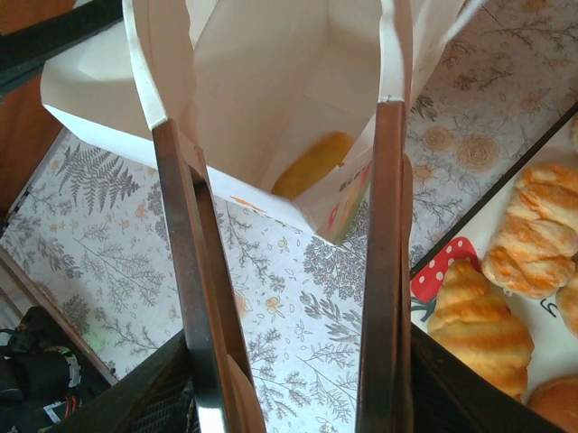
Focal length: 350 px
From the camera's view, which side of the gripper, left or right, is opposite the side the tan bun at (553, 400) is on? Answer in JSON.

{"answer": "left"}

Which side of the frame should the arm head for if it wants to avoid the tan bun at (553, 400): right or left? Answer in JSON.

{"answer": "left"}

